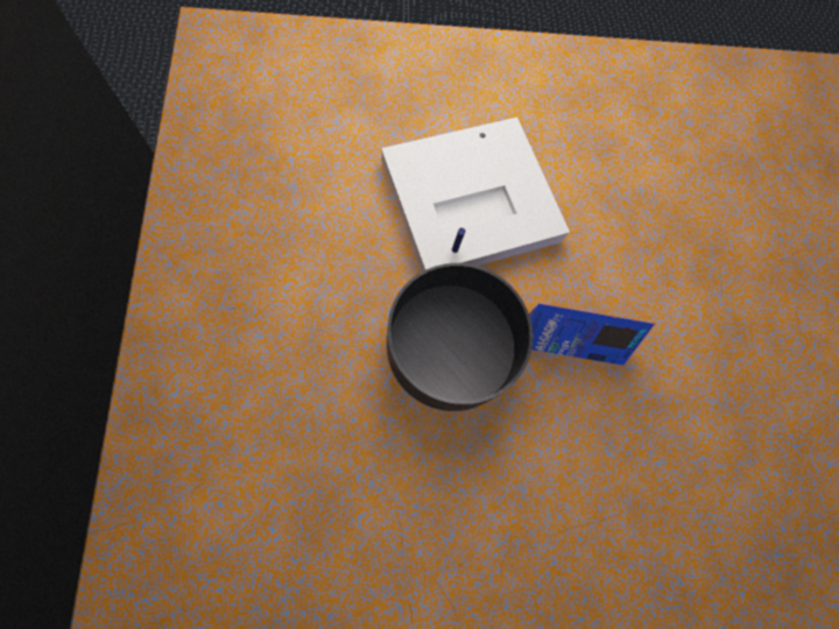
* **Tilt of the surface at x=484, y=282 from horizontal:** 89°
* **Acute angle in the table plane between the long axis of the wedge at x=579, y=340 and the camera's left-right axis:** 9°
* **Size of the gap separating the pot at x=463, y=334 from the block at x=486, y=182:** 0.3 inches
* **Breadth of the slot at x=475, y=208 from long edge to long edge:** 1.2 inches
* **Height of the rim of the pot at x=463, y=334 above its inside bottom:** 1.7 inches
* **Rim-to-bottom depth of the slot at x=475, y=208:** 0.3 inches
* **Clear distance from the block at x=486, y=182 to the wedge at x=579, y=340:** 2.4 inches
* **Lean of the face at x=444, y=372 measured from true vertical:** 90°
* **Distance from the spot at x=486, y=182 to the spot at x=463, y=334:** 5.7 inches
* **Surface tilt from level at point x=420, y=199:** 0°
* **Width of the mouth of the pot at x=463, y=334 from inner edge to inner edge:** 4.3 inches
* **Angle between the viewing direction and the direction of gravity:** 19°
